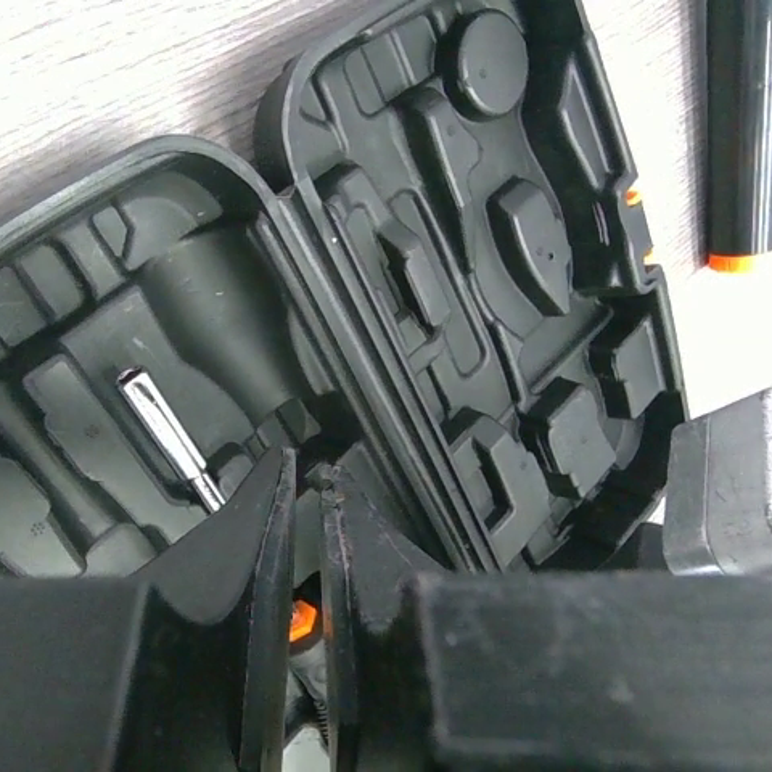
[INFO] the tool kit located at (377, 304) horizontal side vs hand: Right.
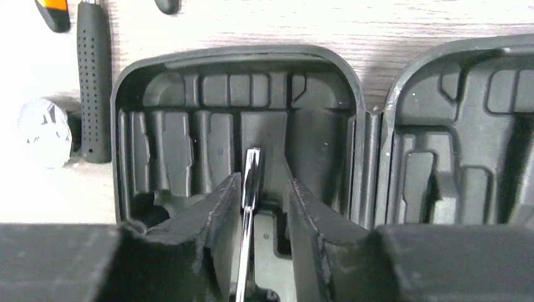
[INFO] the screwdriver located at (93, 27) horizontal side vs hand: Left.
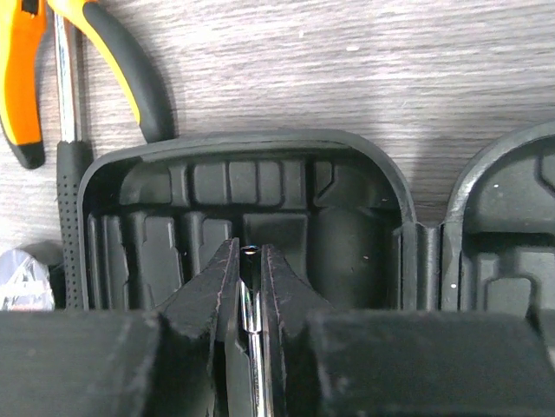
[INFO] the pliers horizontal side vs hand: Left.
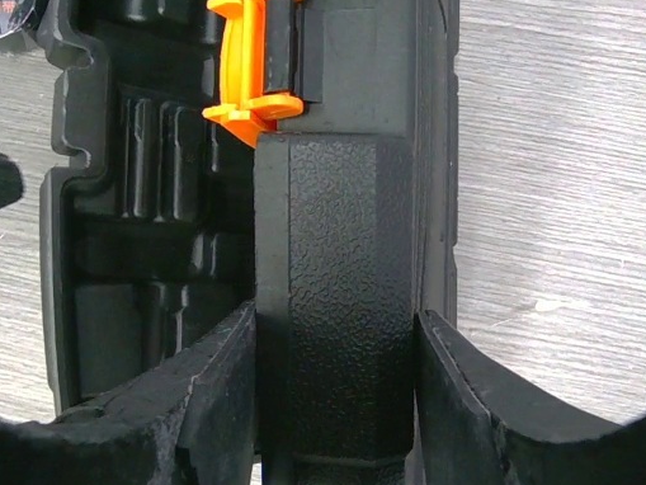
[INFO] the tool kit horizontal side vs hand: Left.
